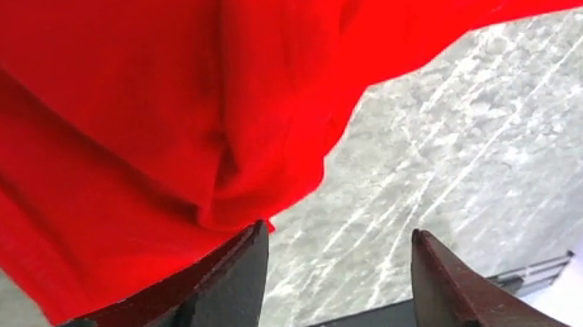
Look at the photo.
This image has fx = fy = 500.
After going 5.5 inches forward, am I still short of the red cloth near (175, 36)?
Options: Yes | No
No
lateral offset of the red cloth near (175, 36) from the gripper fingers?
Options: right: 2.2 inches | left: 2.2 inches
left: 2.2 inches
